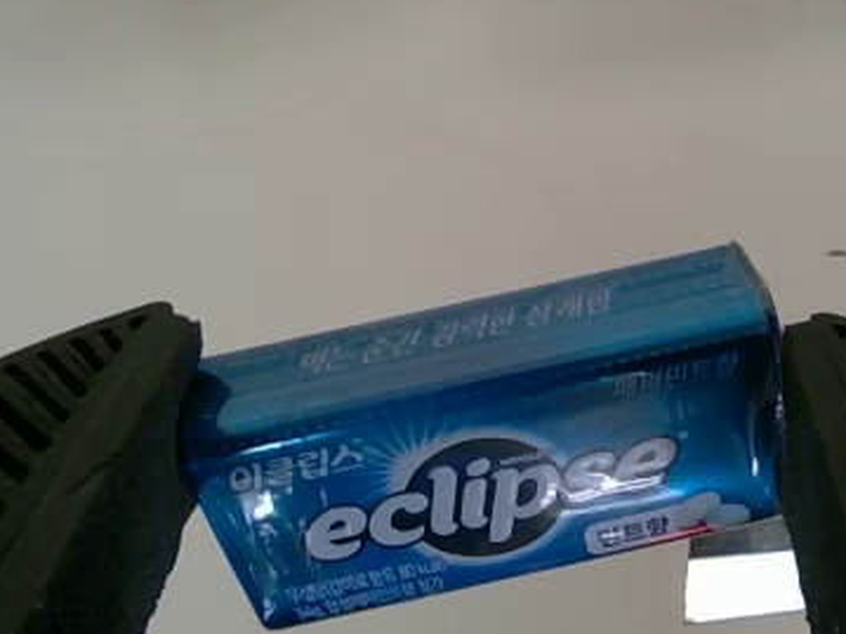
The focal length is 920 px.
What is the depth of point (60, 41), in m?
0.225
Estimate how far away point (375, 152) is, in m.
0.244
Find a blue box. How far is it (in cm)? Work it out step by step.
Location: (580, 420)
Endpoints: (202, 502), (777, 377)
Apparent span = sqrt((777 - 202)^2 + (502 - 377)^2) = 588 px
Physical span ≈ 7.3 cm
Distance from the camera = focal length * physical span / apparent span = 920 * 7.3 / 588 = 11.4 cm
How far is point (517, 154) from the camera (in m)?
0.251
